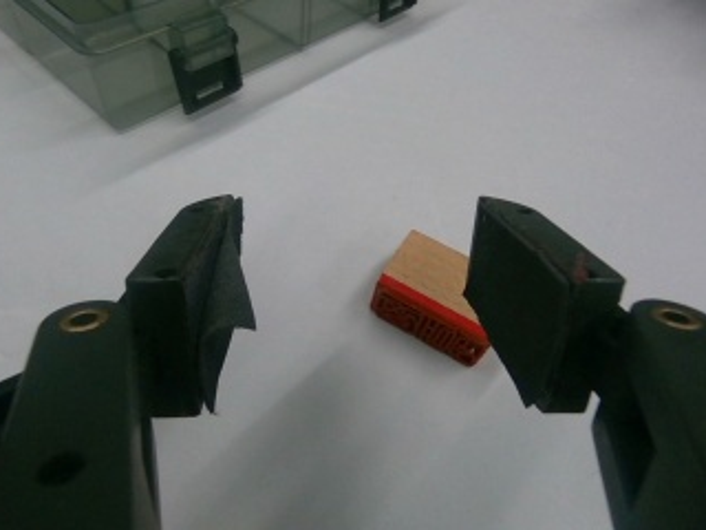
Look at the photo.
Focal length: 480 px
Q1. How far away does the stamp block near <431, 294> sit from the point where this was shot in cm?
A1. about 13.3 cm

Q2. Determine whether pixel <367, 213> is located at a distance greater than 40 cm from the camera.
A2. nope

Q3. Which is closer to the camera if you compare pixel <429, 56> and pixel <51, 500>?
A3. pixel <51, 500>

Q4. From where this photo was taken, how far away is pixel <654, 47> in cm?
A4. about 27.1 cm

